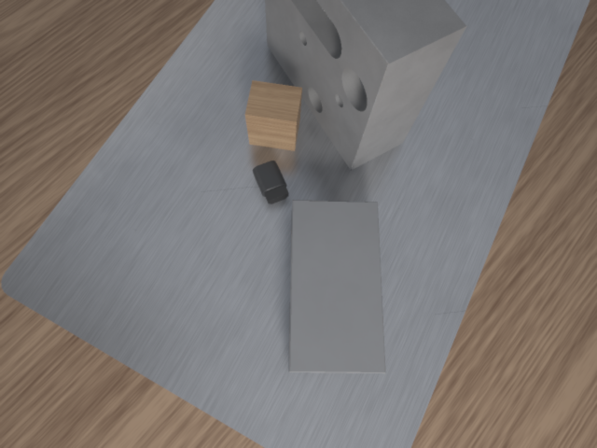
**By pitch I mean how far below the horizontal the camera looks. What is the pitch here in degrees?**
72

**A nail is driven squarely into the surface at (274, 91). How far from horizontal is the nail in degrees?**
90

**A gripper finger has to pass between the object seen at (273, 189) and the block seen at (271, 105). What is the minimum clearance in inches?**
0.7

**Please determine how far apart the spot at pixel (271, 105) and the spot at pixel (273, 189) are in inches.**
2.9

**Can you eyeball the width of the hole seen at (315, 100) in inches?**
1.0

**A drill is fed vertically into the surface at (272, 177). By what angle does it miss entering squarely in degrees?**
1

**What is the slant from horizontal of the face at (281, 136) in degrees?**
90

